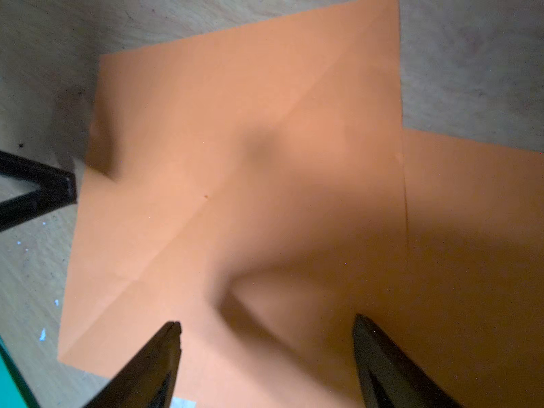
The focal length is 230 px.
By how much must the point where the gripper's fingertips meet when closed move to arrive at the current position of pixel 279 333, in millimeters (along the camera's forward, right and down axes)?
(11, 7, 6)

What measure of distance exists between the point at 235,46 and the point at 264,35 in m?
0.02

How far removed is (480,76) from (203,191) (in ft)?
0.45

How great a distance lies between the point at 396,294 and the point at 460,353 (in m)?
0.03

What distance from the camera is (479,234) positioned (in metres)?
0.10

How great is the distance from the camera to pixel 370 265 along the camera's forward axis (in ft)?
0.33

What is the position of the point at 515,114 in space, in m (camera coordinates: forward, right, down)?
(0.098, 0.099, -0.034)

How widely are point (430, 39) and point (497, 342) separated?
121mm

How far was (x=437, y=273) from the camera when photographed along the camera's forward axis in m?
0.10

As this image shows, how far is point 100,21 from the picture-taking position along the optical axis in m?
0.16

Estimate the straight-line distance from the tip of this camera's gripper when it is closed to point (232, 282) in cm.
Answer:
2.8

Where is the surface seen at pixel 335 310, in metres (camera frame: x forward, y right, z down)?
(0.102, 0.028, 0.044)

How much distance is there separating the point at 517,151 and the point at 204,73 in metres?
0.15

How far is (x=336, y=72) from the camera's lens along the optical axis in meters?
0.12

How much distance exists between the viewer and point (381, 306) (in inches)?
3.89

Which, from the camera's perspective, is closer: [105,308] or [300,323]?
[300,323]

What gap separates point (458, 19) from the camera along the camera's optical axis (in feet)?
0.35

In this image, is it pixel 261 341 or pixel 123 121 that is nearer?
pixel 261 341

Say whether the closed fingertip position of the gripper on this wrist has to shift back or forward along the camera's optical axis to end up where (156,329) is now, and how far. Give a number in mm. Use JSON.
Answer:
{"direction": "forward", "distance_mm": 24}

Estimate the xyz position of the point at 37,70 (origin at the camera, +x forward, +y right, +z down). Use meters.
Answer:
(0.171, -0.186, -0.098)

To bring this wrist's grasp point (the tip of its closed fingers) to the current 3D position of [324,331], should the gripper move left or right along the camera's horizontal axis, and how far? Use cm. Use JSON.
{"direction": "right", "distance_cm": 2.7}

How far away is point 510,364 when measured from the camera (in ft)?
0.29

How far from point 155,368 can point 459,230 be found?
0.12m

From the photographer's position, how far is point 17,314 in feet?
0.47
